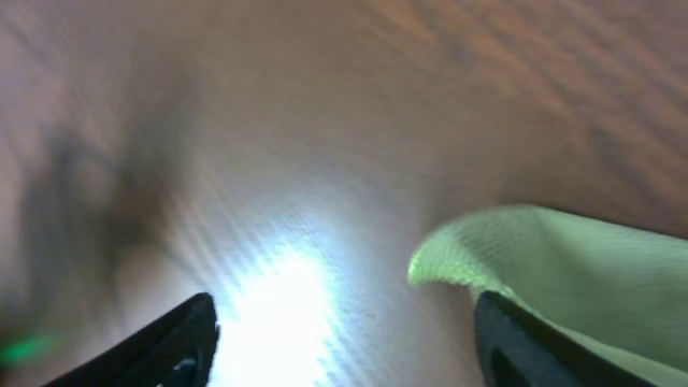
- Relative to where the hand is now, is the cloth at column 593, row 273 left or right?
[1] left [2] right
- [2] right
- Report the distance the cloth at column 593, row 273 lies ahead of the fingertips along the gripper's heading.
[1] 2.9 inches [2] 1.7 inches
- [2] 1.7 inches
